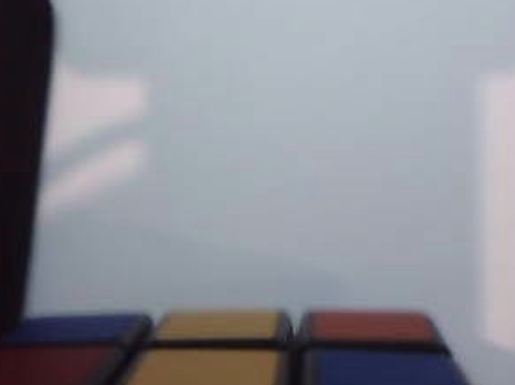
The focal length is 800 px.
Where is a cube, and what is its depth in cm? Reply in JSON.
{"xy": [164, 377], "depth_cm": 8.7}
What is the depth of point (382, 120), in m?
0.130
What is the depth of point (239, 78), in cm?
13.1
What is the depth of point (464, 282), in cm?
12.7
